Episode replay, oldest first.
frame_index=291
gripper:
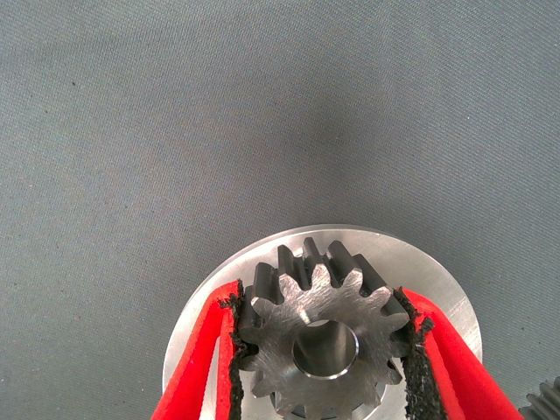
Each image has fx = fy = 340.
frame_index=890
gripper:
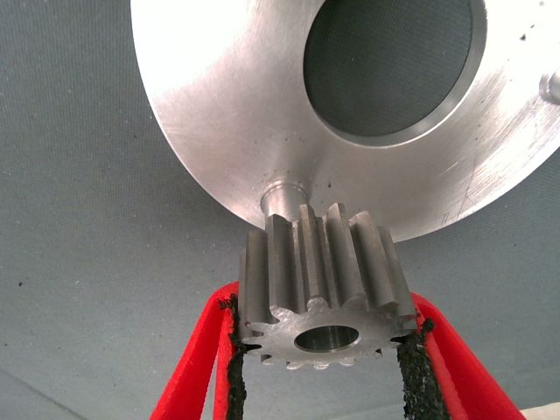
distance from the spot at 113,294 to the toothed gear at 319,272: 113 mm
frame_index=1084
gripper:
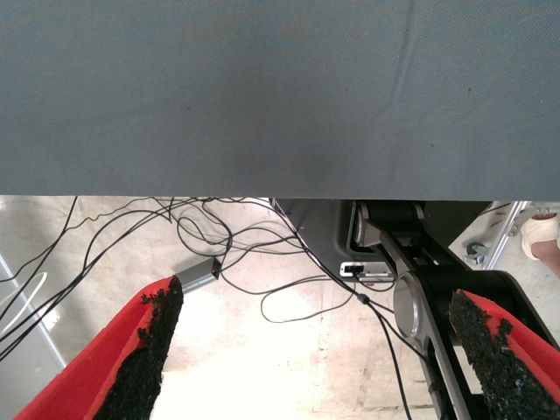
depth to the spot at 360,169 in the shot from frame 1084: 232 mm
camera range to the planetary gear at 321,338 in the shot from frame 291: 83 mm
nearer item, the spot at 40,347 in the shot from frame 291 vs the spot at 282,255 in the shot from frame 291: The spot at 282,255 in the shot from frame 291
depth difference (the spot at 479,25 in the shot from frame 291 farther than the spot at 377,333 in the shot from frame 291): 41 mm
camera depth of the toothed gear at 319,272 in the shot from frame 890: 70 mm
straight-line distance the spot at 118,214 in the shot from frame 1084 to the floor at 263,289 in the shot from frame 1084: 644 mm
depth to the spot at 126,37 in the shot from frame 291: 111 mm
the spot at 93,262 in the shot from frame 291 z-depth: 128 mm
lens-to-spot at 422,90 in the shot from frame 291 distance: 124 mm
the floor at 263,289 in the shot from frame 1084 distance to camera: 1454 mm
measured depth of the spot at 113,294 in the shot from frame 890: 145 mm
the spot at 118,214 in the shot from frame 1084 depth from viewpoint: 1189 mm
